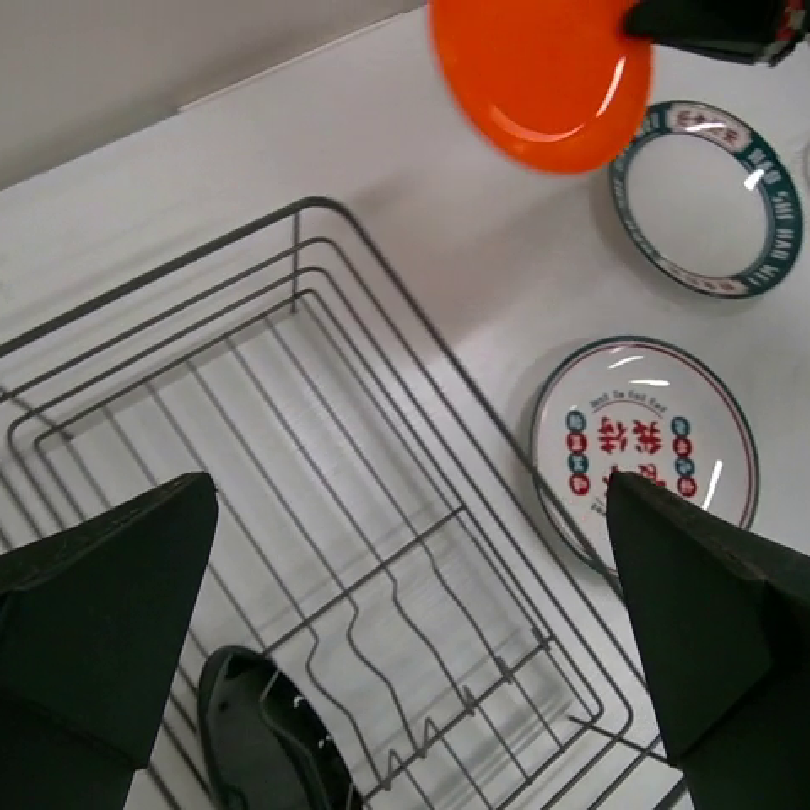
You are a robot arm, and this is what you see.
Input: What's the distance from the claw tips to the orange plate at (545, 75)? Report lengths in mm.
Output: It's 299 millimeters.
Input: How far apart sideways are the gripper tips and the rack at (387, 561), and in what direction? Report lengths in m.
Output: 0.025 meters left or so.
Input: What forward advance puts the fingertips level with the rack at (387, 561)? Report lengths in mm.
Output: Estimated 129 millimeters.
